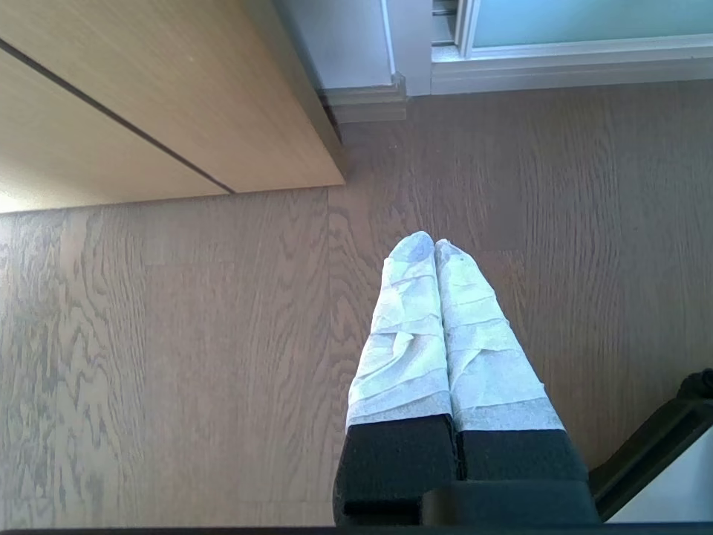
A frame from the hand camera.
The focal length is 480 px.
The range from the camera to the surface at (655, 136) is 25.1 inches.
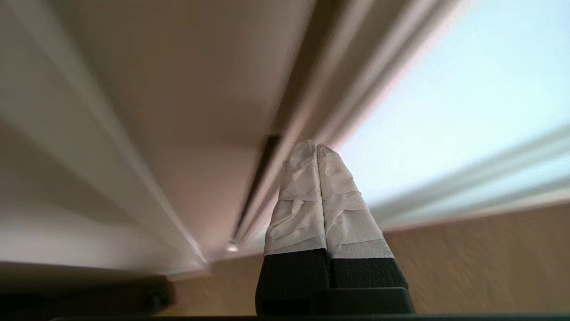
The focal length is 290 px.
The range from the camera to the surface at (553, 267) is 40.1 inches.
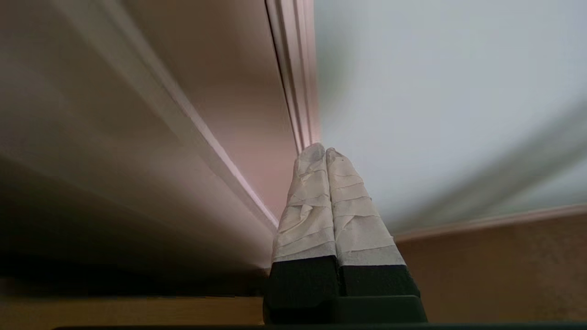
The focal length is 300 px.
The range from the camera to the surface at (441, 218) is 26.4 inches.
